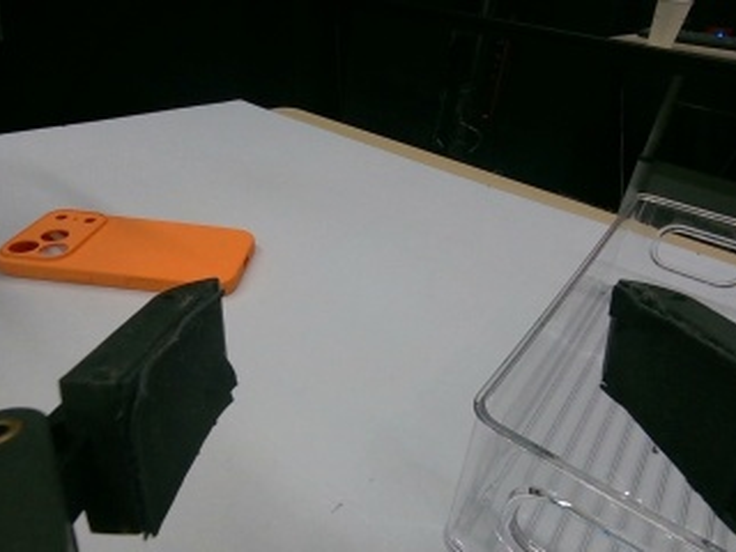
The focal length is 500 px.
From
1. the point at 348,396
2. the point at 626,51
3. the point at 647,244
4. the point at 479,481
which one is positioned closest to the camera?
the point at 479,481

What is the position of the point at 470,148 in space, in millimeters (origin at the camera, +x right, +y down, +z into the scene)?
(432, -539, 2102)

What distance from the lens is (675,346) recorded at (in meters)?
0.078

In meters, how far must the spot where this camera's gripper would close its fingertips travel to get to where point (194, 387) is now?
0.051

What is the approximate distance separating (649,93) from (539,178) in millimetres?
450

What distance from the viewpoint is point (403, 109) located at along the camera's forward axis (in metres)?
1.790

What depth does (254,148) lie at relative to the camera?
21.62 inches

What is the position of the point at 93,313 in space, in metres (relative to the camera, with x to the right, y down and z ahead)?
(-0.159, 0.022, 0.290)

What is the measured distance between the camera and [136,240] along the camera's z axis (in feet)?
1.120

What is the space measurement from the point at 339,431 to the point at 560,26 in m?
1.761

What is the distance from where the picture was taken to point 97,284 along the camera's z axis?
31.2 cm

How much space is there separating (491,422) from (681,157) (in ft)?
6.125

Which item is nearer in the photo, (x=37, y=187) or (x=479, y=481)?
(x=479, y=481)

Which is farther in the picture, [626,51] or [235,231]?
[626,51]

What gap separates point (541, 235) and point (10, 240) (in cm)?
39.8

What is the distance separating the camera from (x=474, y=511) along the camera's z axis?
17.5 cm

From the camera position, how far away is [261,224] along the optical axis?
403 millimetres

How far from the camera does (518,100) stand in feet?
6.364

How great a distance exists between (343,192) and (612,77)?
4.920 feet

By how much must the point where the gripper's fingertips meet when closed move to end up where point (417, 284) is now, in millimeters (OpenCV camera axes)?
(24, -1, 237)

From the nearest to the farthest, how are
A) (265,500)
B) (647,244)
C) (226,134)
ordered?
(265,500) → (647,244) → (226,134)

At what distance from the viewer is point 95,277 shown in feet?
1.013

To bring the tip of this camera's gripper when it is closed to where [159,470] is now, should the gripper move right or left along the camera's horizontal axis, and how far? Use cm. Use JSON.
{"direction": "left", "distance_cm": 4.0}

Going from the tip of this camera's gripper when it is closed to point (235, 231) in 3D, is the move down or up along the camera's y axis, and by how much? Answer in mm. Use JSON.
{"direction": "up", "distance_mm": 39}

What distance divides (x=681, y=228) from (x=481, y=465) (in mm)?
251

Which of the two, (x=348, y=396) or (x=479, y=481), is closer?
(x=479, y=481)

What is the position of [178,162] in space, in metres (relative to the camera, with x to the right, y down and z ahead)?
(-0.188, -0.113, 0.495)
